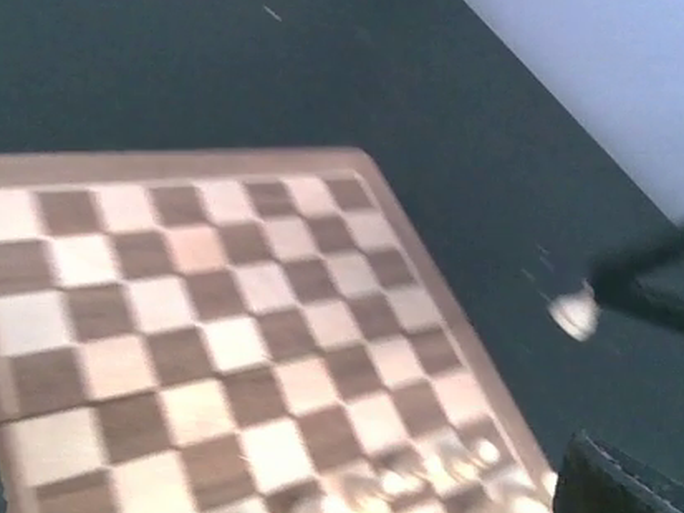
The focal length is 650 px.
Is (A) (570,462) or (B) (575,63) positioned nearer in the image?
(A) (570,462)

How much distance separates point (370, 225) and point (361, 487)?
0.564 feet

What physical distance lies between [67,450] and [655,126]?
687mm

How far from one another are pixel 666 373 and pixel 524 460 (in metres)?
0.22

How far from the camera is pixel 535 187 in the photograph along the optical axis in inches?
23.67

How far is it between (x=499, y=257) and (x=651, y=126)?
335 millimetres

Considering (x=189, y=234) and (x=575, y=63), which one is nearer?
(x=189, y=234)

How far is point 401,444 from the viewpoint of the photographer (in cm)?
33.8

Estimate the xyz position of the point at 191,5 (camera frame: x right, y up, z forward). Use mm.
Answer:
(-123, 205, 519)

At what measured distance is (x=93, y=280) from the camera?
1.000ft

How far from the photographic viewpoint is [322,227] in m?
0.40

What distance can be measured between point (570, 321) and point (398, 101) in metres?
0.34

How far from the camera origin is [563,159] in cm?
65.9

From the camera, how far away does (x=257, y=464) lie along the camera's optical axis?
0.959 feet

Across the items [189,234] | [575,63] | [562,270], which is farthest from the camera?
[575,63]

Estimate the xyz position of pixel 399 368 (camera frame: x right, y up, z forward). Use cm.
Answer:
(3.1, -6.2, 36.6)

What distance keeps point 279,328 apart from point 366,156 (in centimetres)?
17.5

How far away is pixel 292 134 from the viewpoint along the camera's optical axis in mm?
482

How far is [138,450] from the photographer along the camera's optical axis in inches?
10.58

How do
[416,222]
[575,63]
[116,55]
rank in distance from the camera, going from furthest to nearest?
[575,63] > [416,222] > [116,55]

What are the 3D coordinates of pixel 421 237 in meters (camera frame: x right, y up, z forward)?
(0.057, 0.014, 0.483)

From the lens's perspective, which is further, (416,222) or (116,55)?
(416,222)

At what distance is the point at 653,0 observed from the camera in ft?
2.30
